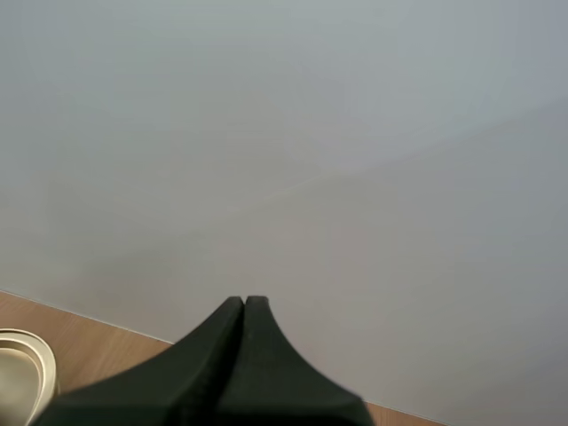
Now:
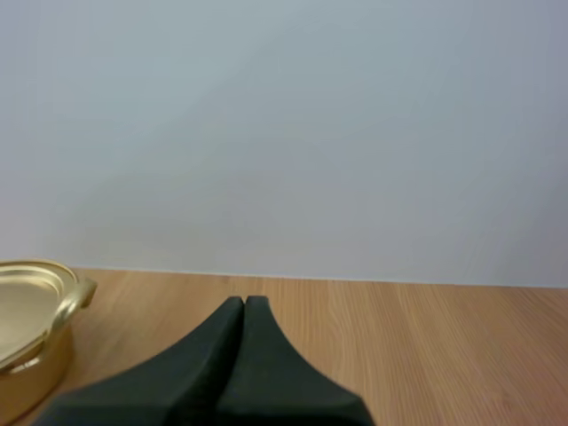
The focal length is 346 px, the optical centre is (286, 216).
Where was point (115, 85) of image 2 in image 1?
[126, 201]
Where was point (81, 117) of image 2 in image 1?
[91, 215]
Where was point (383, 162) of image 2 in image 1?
[364, 321]
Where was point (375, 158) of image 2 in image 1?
[357, 316]
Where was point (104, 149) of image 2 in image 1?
[110, 243]
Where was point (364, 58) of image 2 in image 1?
[366, 244]
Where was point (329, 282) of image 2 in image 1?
hidden
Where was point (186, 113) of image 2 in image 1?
[189, 239]
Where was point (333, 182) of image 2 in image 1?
[314, 322]
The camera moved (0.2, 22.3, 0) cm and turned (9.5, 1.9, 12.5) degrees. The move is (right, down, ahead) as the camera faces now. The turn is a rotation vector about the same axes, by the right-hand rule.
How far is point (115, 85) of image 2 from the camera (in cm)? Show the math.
Same point in image 1: (126, 201)
Lens distortion: small
Without the rotation = (126, 201) rotated by (-9.5, -1.9, -12.5) degrees = (116, 296)
Shift in y = 296 - 85 = 211 px
Pixels from centre = 296 - 216 = 80 px
Depth = (focal length · move down - pixels from centre · move ahead) / shift = (346 · 22.3 - 80 · 0) / 211 = (7715.8 - 0) / 211 = 7715.8 / 211 = 36.6 cm
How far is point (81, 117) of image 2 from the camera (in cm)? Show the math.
Same point in image 1: (91, 215)
Lens distortion: small
Without the rotation = (91, 215) rotated by (-9.5, -1.9, -12.5) degrees = (82, 319)
Shift in y = 319 - 117 = 202 px
Pixels from centre = 319 - 216 = 103 px
Depth = (focal length · move down - pixels from centre · move ahead) / shift = (346 · 22.3 - 103 · 0) / 202 = (7715.8 - 0) / 202 = 7715.8 / 202 = 38.2 cm
